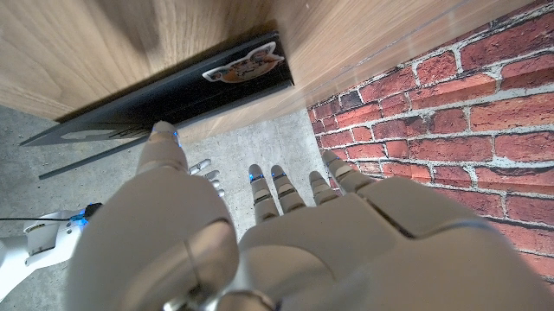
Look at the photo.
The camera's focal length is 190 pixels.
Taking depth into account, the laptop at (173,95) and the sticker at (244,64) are 0.08 meters apart.
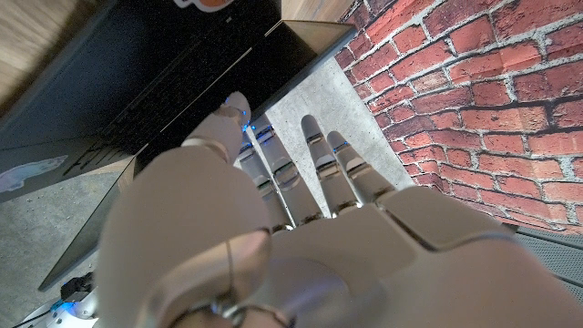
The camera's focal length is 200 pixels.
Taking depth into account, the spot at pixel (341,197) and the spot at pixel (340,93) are 0.90 meters apart.
